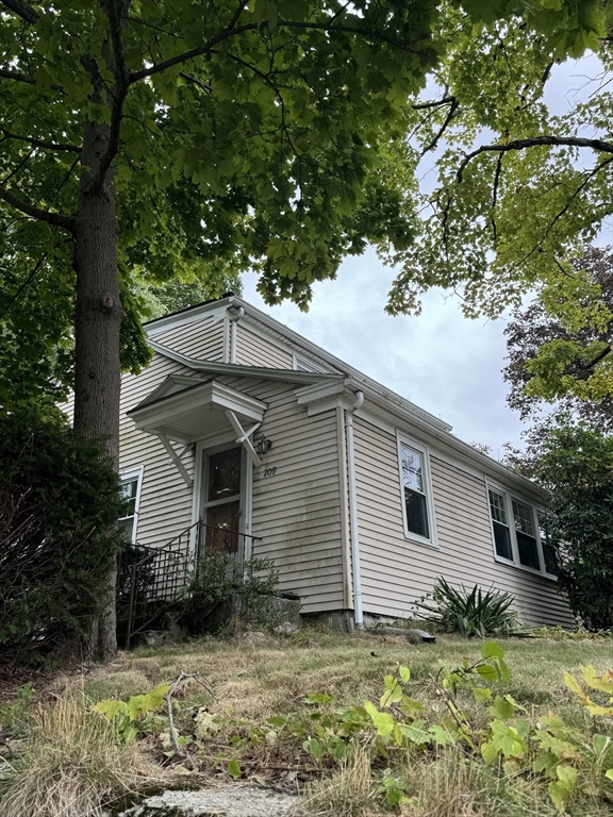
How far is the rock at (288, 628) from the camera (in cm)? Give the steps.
Opposite edges: (274, 629), (299, 629)
True size ≈ 32.6 cm
Size in pixels = 299 - 274 = 25 px
Focal length ≈ 600 px
Distance = focal length × true size / size in pixels = 600 × 32.6 / 25 = 782.4 cm
